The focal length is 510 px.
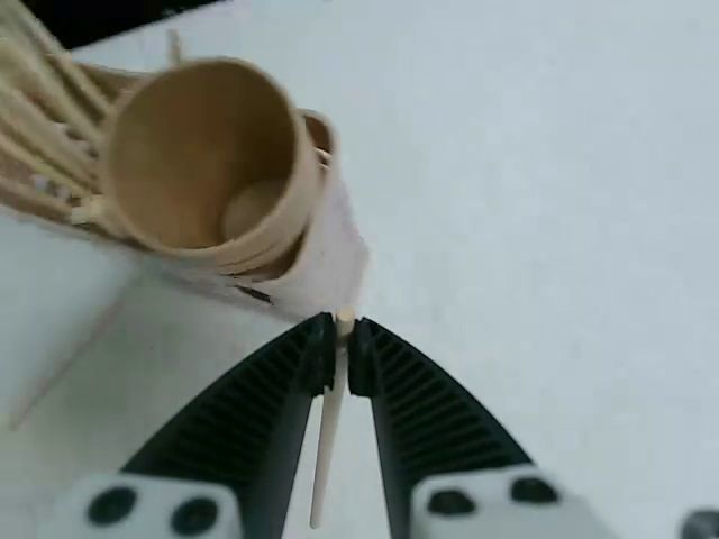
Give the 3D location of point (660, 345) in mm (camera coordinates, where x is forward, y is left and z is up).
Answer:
(315, -189, -51)

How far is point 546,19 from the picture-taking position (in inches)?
14.58

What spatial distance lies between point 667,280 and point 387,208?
0.184 m

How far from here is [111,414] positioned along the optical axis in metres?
0.338

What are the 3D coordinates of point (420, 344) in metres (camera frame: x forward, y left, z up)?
(0.329, -0.044, -0.053)

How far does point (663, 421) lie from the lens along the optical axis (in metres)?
0.306

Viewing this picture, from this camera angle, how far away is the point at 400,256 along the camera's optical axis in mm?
343

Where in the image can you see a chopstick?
[328, 449]

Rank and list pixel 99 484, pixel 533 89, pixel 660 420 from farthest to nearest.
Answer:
pixel 533 89
pixel 660 420
pixel 99 484

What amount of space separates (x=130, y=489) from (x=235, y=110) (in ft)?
0.522

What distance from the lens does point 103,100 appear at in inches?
9.32

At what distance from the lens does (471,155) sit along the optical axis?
35.4cm

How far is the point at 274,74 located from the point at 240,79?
21.3cm

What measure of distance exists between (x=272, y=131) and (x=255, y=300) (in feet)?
0.525

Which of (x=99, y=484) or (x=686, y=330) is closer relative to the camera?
(x=99, y=484)

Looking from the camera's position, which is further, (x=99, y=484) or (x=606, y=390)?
(x=606, y=390)

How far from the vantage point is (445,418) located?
0.317 ft

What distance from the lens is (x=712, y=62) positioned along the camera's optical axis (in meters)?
0.353
